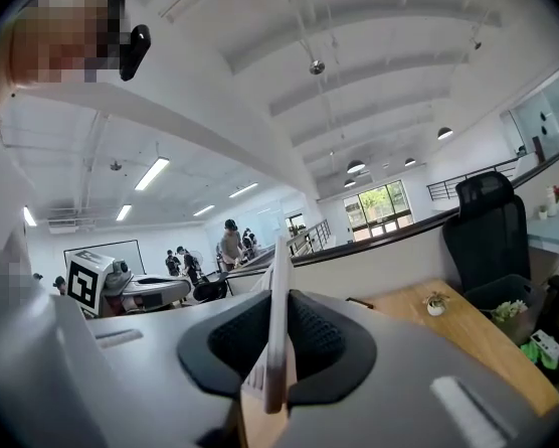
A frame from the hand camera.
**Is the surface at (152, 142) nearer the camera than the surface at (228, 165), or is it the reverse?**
the surface at (152, 142)

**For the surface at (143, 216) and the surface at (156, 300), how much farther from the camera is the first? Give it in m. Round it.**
about 4.6 metres

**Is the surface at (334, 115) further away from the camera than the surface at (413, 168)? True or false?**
false

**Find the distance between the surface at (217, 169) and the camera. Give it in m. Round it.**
about 4.6 metres

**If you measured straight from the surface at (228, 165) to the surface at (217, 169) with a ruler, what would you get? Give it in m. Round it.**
about 0.4 metres

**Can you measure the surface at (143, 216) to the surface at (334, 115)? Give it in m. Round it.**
about 7.4 metres

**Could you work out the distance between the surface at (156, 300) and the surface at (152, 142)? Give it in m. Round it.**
about 3.7 metres

